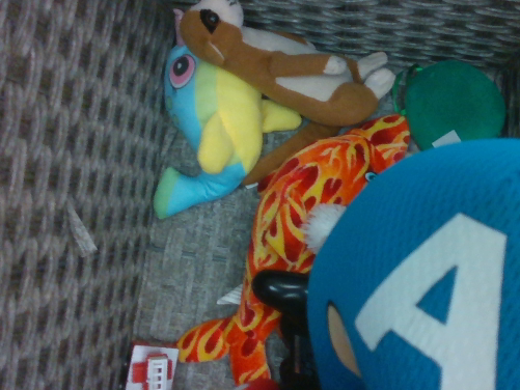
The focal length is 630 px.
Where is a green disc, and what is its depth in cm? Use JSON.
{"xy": [447, 99], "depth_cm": 60.4}
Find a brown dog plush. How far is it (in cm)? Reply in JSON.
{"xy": [272, 63], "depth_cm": 54.5}
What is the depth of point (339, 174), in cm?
56.1
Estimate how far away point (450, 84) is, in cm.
60.8
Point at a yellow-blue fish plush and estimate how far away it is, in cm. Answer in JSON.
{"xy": [216, 130], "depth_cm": 57.2}
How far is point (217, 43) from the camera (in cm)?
53.4
